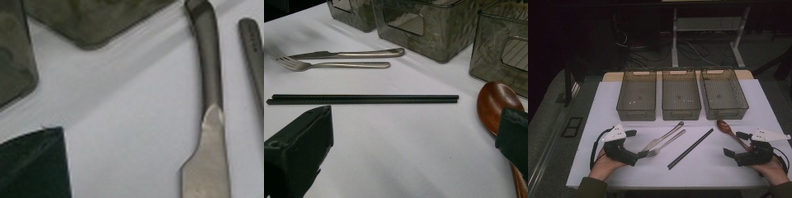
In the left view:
What is the direct line distance between the knife at 210,181 and pixel 10,30? Answer in meters.
0.108 metres
Does the camera see the knife at 210,181 at a greater distance than pixel 241,30?
no
distance camera pixel 10,30
Answer in meters.
0.201 metres
depth from camera for pixel 220,164
Answer in meters.
0.186 metres
Pixel 41,196 and pixel 88,121: which of them is farther from the lens?
pixel 88,121
What's the distance to pixel 16,117 from the camera position? Answer in meters.
0.216 metres
